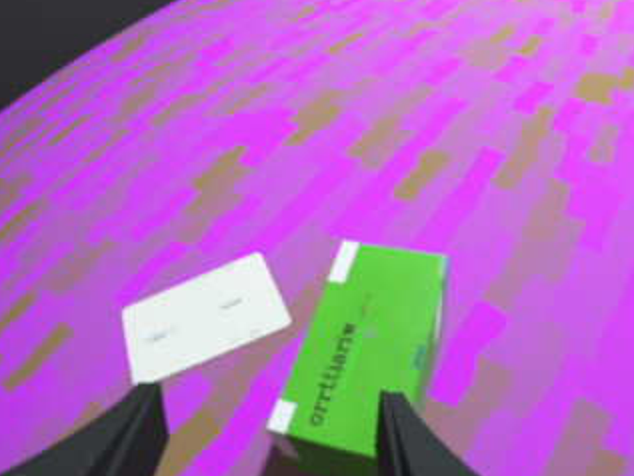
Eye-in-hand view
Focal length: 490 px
> What's the straight distance from the point at (287, 3) over to the card at (203, 319), in inches? Roughly is fine. Just the number.
18
> Need depth of the point at (77, 269) from the camera. [inches] Roughly is fine. Just the number.
12
> Checking: how far is the card at (203, 319) from my camera right now, in inches? Roughly is fine. Just the number.
10
> Camera-to-box at (361, 359) range, in inches? Roughly is fine. Just the number.
6
> camera-to-point at (469, 15) minus camera-to-point at (75, 197), in inches? Roughly is fine. Just the number.
4
> Distance, the box at (361, 359) to the point at (77, 269), in inches? Roughly is fine. Just the number.
8
> What distance separates the point at (251, 253) from the point at (237, 119), in inches? Roughly is fine. Just the number.
6
> Estimate depth: the point at (237, 119). [inches] Roughly is fine. Just the number.
15
